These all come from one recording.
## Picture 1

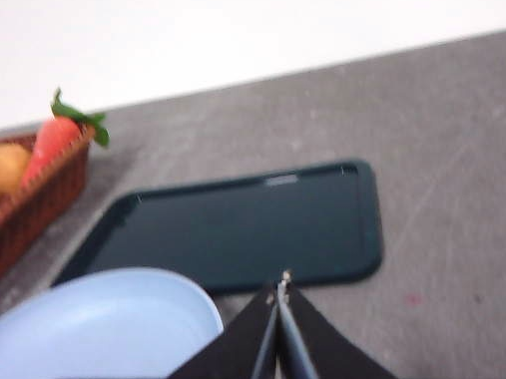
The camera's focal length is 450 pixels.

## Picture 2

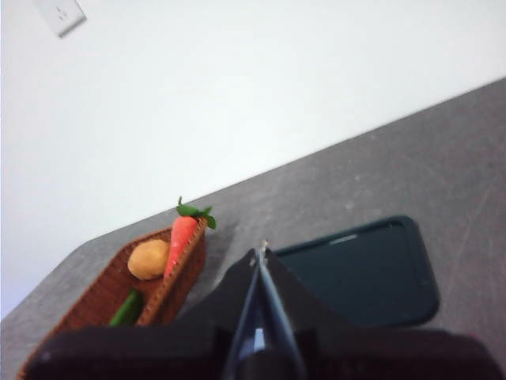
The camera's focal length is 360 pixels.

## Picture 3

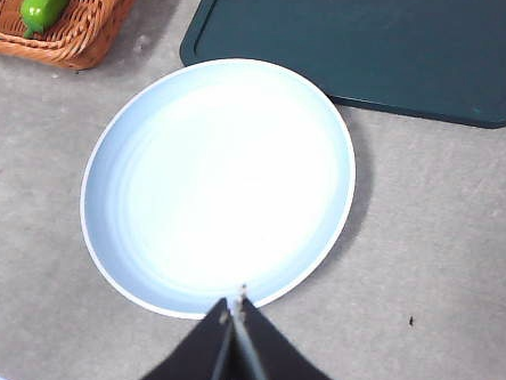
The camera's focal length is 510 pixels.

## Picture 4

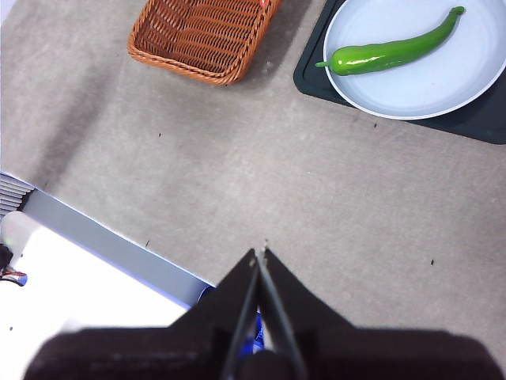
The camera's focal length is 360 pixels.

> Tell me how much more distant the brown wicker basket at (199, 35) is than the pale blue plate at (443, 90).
13.2 centimeters.
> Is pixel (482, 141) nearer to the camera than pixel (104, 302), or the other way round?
Pixel (482, 141).
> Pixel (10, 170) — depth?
60.1 centimeters.
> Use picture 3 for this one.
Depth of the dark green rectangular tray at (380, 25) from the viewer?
40.4 centimeters.
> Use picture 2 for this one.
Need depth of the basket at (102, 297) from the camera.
56.7 centimeters.
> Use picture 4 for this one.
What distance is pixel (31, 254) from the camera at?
55.2 centimeters.
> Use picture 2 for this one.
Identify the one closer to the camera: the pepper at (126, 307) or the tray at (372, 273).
The tray.
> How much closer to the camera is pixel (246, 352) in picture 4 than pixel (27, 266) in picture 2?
103.6 centimeters.
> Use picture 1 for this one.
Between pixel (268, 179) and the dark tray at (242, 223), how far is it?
7.0 centimeters.
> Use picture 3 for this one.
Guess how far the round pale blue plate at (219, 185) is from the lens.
38.2 centimeters.
